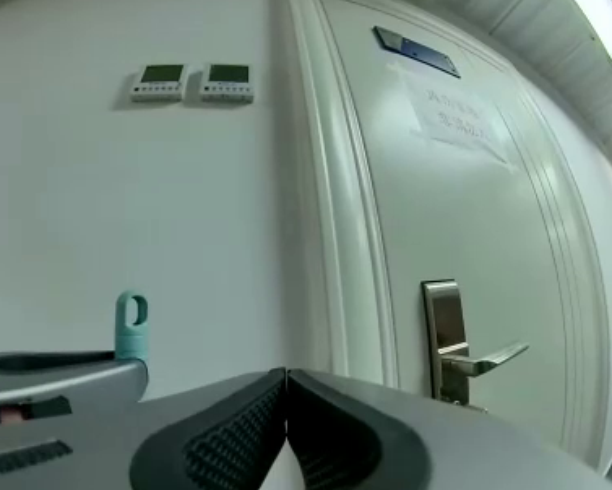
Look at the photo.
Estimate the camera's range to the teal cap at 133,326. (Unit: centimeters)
approx. 13.2cm

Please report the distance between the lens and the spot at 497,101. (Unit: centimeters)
approx. 64.6cm

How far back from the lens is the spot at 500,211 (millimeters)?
approx. 462mm

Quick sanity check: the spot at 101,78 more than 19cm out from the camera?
yes

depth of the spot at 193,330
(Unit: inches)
approx. 9.6in

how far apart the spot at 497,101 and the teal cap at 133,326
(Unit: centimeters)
approx. 106.2cm

